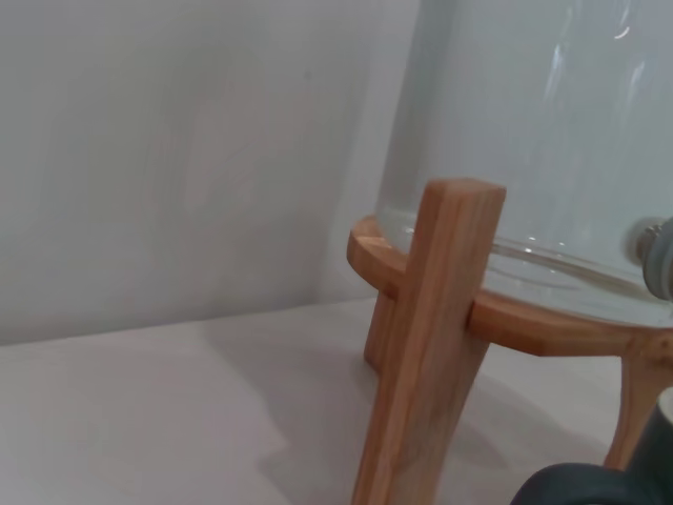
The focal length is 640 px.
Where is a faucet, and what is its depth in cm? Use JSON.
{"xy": [658, 254], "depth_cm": 22.3}
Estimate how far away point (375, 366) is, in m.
0.391
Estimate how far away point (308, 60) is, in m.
0.405
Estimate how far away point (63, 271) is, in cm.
35.1
